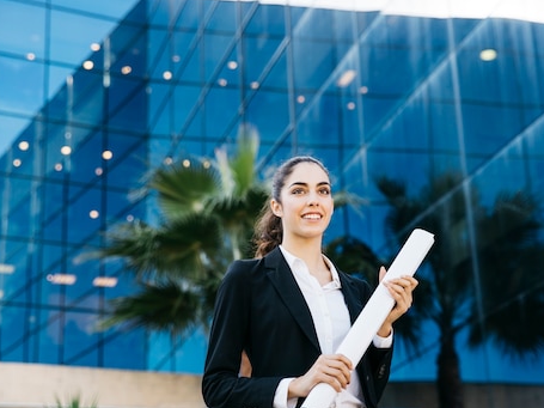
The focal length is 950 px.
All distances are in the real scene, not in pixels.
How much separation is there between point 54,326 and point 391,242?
9775mm

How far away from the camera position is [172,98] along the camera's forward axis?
21.9 m

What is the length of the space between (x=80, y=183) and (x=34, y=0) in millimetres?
4395

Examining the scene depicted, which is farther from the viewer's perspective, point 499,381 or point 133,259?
point 133,259

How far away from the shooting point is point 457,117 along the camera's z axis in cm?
1121

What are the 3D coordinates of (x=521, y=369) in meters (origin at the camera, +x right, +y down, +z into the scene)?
(2.49, 1.64, 9.40)

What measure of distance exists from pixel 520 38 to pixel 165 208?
479cm

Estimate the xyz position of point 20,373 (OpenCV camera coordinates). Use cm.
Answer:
(-344, 233, 1314)

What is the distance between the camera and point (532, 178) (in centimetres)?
960

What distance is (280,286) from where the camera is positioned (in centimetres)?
217

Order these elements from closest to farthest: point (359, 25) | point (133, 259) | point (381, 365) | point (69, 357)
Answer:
point (381, 365) < point (133, 259) < point (359, 25) < point (69, 357)

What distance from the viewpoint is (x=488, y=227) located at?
33.9ft

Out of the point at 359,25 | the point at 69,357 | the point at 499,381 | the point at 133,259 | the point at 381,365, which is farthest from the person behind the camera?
the point at 69,357

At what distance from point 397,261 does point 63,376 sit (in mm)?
11847

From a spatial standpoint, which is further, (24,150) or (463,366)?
(24,150)

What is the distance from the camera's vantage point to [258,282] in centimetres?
220

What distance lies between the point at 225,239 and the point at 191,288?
83cm

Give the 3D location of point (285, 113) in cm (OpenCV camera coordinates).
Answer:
(24, -165, 1736)

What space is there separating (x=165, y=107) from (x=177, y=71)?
0.87m

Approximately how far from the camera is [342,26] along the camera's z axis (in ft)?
49.5

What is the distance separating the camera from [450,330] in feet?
35.6

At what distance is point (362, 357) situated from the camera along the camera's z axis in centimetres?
209

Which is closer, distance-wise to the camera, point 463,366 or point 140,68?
point 463,366
